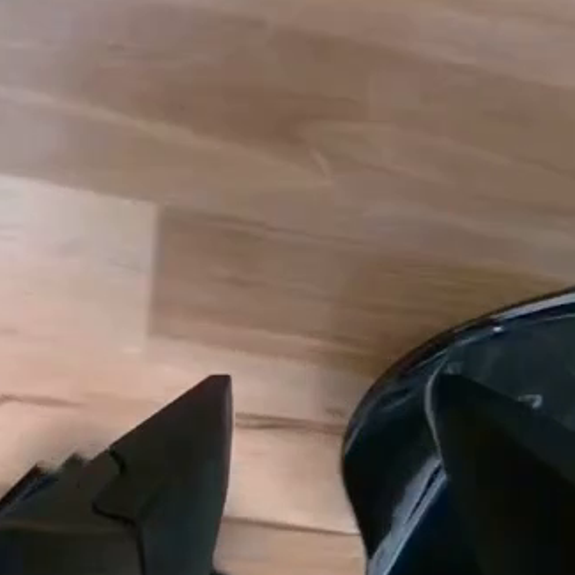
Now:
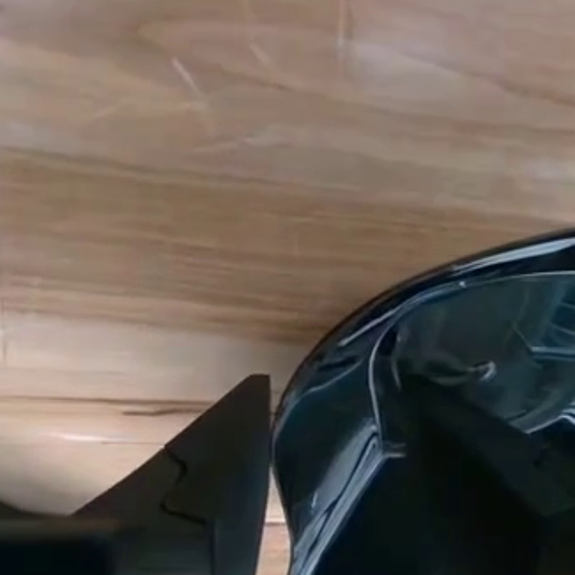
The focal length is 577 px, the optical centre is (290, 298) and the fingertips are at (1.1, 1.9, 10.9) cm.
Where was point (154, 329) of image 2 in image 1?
[266, 356]
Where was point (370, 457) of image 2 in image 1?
[439, 479]
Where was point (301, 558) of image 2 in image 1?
[370, 563]
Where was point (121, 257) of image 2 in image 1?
[250, 297]
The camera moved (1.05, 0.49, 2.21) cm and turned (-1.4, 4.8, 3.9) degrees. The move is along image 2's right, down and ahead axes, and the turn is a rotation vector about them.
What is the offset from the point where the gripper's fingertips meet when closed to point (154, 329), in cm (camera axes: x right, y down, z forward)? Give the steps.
Match in image 1: (266, 356)
Lens distortion: small
Without the rotation = (266, 356) rotated by (1.4, -4.8, -3.9) degrees = (221, 345)
Shift in x = 221 - 154 = 67 px
Pixels from centre = 221 - 290 = -69 px
Depth = (focal length · move right - pixels from centre · move ahead) / shift = (577 · 1.05 - (-69) · 2.21) / 67 = (605.85 - (-152.49)) / 67 = 758.34 / 67 = 11.3 cm
Right of the camera = (x - centre x) · depth / focal length = (154 - 290) · 11.3 / 577 = -2.7 cm
Down from the camera = (y - centre y) · depth / focal length = (329 - 298) · 11.3 / 577 = 0.6 cm
From the fingertips = (right, down, depth) - fingertips = (-2.7, 0.6, 11.3) - (1.1, 1.9, 10.9) = (-3.8, -1.3, 0.4) cm
Would closing now pinch that exact spot? maybe
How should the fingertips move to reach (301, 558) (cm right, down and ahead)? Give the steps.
Match in image 1: (370, 563)
Lens distortion: small
Without the rotation = (370, 563) rotated by (1.4, -4.8, -3.9) degrees = (338, 539)
Shift in x = 338 - 301 = 37 px
Pixels from centre = 338 - 290 = 48 px
Depth = (focal length · move right - pixels from centre · move ahead) / shift = (577 · 1.05 - 48 · 2.21) / 37 = (605.85 - 106.08) / 37 = 499.77 / 37 = 13.5 cm
Right of the camera = (x - centre x) · depth / focal length = (301 - 290) · 13.5 / 577 = 0.3 cm
Down from the camera = (y - centre y) · depth / focal length = (558 - 298) · 13.5 / 577 = 6.1 cm
From the fingertips = (right, down, depth) - fingertips = (0.3, 6.1, 13.5) - (1.1, 1.9, 10.9) = (-0.8, 4.2, 2.6) cm
Would closing now pinch that exact spot? no
